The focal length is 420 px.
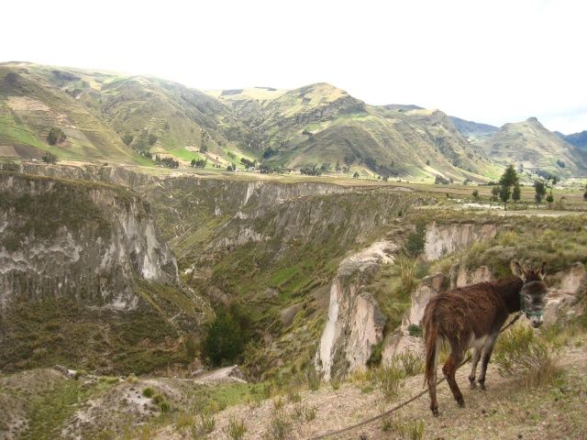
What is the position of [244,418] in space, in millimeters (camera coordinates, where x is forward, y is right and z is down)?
(12258, -1430, 5788)

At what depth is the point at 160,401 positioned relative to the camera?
2953 centimetres

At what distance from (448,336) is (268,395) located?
29.4 ft

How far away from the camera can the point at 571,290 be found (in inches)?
561

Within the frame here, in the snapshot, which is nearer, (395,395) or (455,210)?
(395,395)

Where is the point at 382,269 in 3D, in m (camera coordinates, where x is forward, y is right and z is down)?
(31.97, 6.73, 3.80)

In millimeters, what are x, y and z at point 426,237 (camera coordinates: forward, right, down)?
(44031, 13972, 1873)

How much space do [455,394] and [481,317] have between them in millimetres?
1504

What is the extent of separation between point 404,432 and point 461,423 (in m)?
1.05

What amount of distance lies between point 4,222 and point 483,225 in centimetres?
6368

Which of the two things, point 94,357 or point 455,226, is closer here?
point 455,226

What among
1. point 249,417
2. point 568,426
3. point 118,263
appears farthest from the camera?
point 118,263

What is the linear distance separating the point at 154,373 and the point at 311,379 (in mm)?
46722

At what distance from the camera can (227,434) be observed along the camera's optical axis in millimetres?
10953

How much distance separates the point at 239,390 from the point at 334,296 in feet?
35.9

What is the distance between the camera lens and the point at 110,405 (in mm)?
28266

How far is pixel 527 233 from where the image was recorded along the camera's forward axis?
26.0 m

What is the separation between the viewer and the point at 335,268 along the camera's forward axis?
69562 millimetres

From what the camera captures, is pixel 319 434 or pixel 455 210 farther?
pixel 455 210

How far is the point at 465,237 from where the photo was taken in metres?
40.3

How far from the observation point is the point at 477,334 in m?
7.78

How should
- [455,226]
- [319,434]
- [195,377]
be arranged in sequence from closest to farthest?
[319,434] → [455,226] → [195,377]

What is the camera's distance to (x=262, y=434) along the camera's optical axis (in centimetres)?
1033
